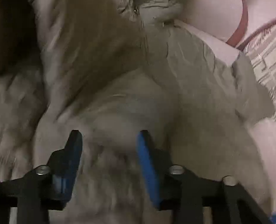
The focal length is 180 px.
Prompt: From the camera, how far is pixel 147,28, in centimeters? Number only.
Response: 32.3

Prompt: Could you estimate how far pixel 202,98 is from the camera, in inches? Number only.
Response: 12.6

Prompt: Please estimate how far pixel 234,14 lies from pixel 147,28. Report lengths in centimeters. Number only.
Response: 48.5

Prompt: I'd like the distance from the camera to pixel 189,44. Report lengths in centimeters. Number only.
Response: 37.2

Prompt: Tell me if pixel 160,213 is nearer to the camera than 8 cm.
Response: no

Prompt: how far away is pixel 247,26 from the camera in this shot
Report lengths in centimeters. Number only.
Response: 63.0

